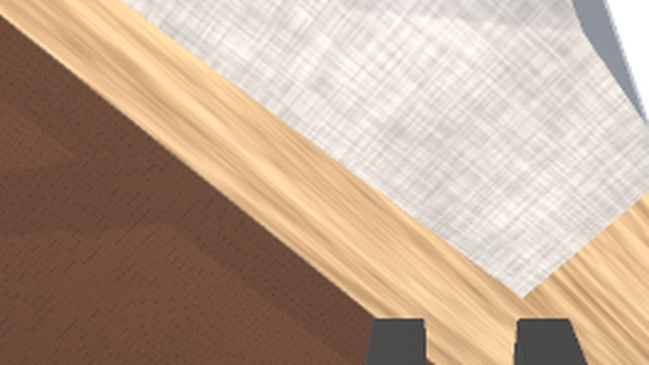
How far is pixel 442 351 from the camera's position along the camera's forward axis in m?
0.370

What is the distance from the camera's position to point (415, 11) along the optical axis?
11.37 inches

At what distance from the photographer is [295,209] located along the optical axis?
338 millimetres

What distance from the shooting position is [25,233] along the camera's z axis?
1.210 metres

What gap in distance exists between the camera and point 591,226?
1.068 feet

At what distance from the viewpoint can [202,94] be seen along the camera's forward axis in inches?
12.42
